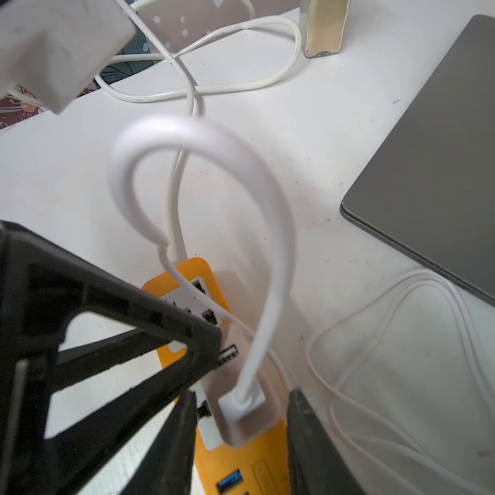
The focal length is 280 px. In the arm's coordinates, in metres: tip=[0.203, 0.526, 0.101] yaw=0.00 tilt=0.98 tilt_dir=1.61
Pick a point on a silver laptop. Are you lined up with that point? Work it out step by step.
Silver laptop: pixel (493, 186)
Going straight down, the gripper lands at: (244, 408)
Gap right in the picture ≈ 0.193 m
Gap up in the picture ≈ 0.142 m
Picture right, in the arm's axes = (cos(yaw), sin(yaw)) = (cos(0.00), sin(0.00)) = (1.000, 0.000)
Picture up, in the arm's axes = (-sin(yaw), cos(yaw)) = (0.000, 1.000)
Move = gap right × picture right + gap up × picture up = 0.193 × (1.000, 0.000) + 0.142 × (0.000, 1.000) = (0.193, 0.142) m
Target = tip + move = (0.203, 0.526) + (0.193, 0.142) = (0.396, 0.668) m
Distance to move = √(0.193² + 0.142²) = 0.240 m
Lined up (within 0.02 m)? 0.240 ≥ 0.02, so no
